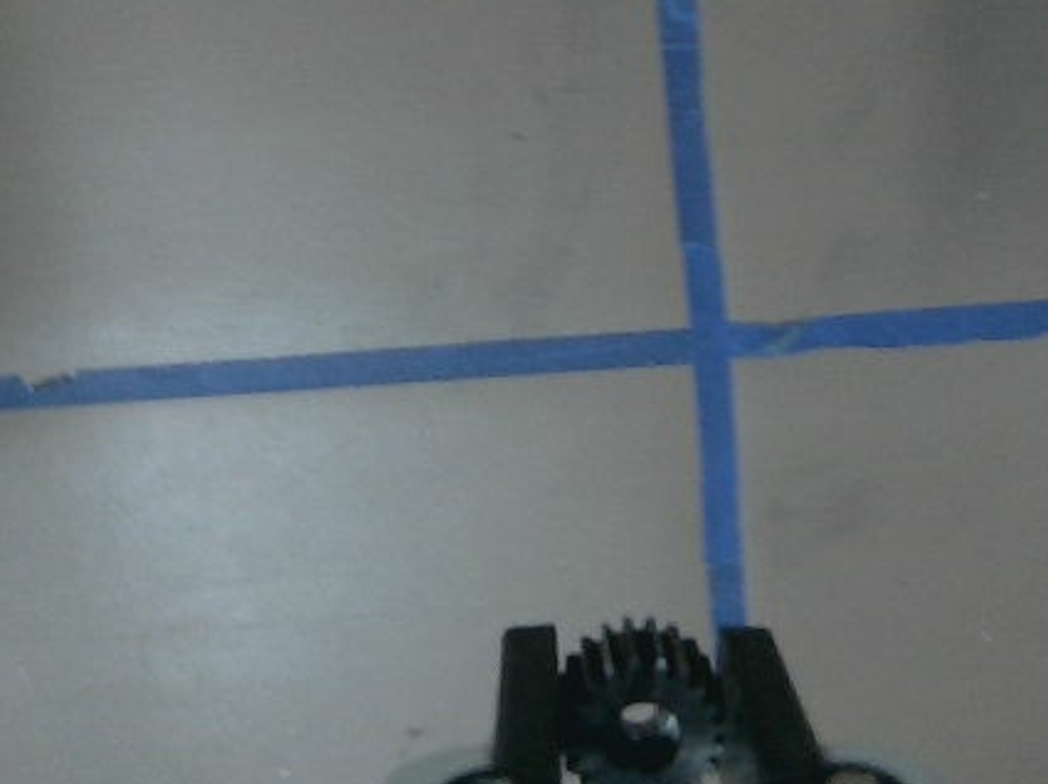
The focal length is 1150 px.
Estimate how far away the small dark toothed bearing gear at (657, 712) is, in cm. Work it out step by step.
Real size ≈ 1.8 cm
Endpoints: (563, 712), (721, 712)
Size in the image = 721 - 563 = 158 px
Distance = focal length × real size / size in the image = 1150 × 1.8 / 158 = 13.1 cm
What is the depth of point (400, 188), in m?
0.30
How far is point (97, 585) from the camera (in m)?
0.33
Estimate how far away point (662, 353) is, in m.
0.31
